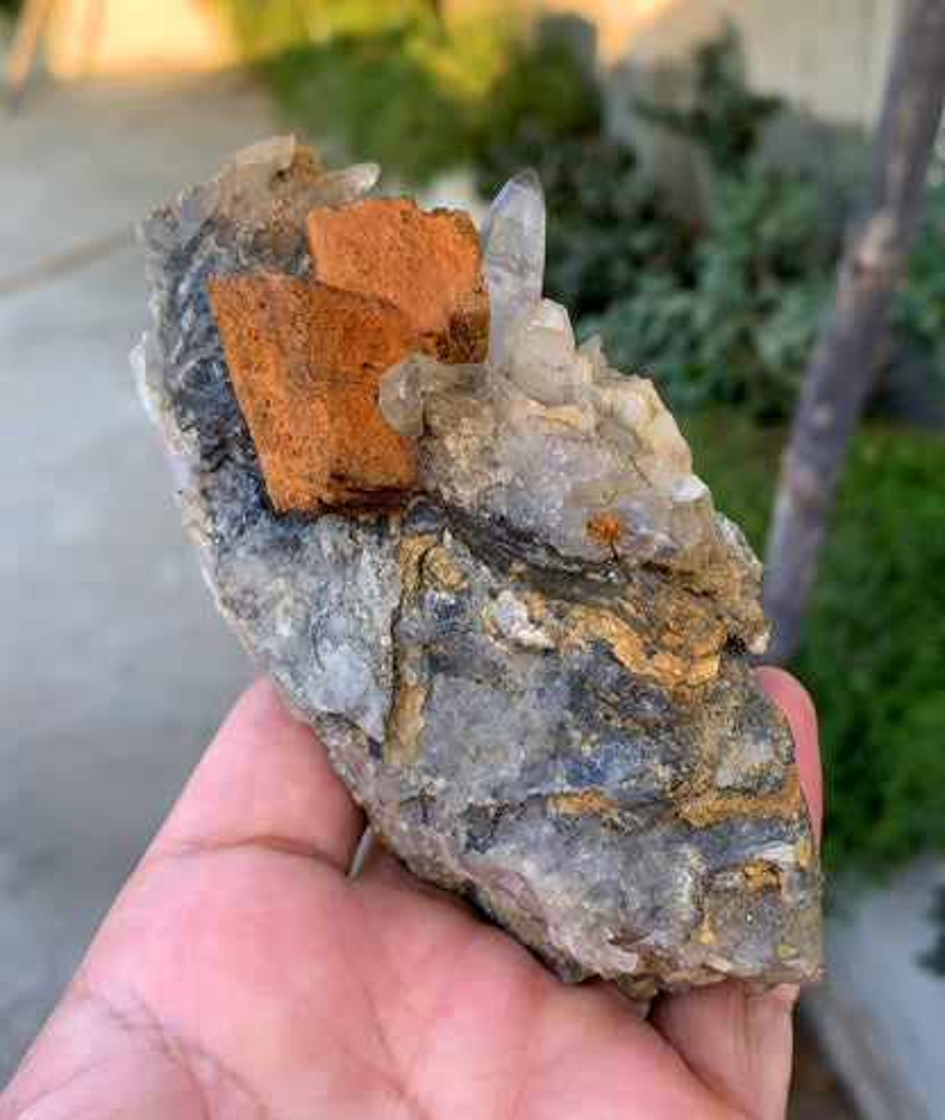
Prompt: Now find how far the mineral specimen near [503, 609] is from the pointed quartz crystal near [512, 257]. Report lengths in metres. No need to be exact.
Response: 0.05m

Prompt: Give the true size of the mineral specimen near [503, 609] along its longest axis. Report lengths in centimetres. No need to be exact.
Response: 12cm

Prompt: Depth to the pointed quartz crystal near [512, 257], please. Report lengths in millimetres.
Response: 217mm

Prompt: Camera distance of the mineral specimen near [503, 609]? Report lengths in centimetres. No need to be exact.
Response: 20cm

